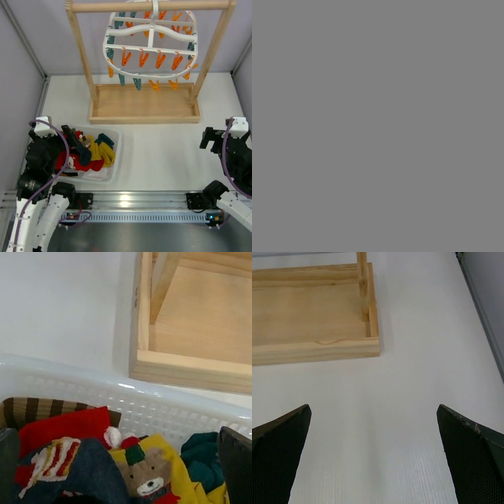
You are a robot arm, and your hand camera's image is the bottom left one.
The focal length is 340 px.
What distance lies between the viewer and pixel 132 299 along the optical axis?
52.2 cm

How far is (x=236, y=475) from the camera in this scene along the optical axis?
0.13m

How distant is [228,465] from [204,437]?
219 mm

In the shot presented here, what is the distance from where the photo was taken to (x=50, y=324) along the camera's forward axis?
474mm

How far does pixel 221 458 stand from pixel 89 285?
0.42m

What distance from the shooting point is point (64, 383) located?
0.33 m

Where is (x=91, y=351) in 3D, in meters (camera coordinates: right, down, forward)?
(-0.048, -0.036, 0.463)

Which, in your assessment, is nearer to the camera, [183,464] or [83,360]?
[183,464]

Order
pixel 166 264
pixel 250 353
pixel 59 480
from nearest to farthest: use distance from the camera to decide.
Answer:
pixel 59 480
pixel 166 264
pixel 250 353

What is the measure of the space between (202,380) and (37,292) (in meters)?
0.27

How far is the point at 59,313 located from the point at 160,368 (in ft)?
0.57

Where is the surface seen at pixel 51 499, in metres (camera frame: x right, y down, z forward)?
(-0.055, 0.090, 0.244)

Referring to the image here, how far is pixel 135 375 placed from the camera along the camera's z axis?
0.44m

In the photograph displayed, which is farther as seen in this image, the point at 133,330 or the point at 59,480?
the point at 133,330

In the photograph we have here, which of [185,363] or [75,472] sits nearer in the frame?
[75,472]

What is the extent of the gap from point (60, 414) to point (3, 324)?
7.44 inches

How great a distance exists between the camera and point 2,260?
51.8 centimetres

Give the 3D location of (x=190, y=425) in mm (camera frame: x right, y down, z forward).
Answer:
(66, 49, 347)

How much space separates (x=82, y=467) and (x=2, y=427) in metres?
0.13

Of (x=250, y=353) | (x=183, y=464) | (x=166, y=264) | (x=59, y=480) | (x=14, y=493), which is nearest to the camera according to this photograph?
(x=59, y=480)

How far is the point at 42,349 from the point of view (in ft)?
1.48

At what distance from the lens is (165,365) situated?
0.42 m

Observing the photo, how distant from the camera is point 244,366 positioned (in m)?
0.43
